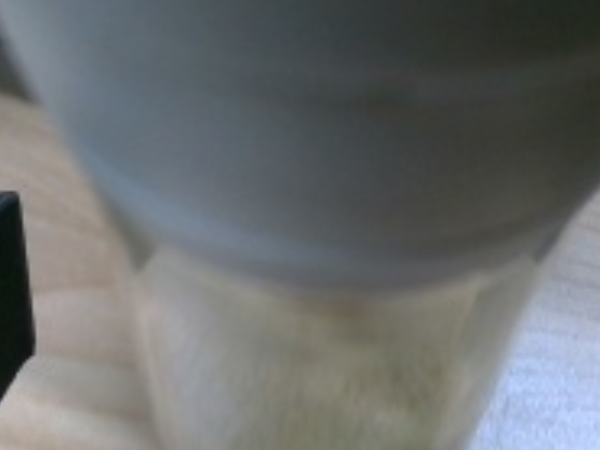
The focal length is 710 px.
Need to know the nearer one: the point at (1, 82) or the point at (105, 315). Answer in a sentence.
The point at (105, 315) sits closer.
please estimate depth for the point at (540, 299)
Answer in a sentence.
It's roughly 129 millimeters from the lens.
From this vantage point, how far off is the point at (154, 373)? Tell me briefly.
Depth: 110 millimeters.
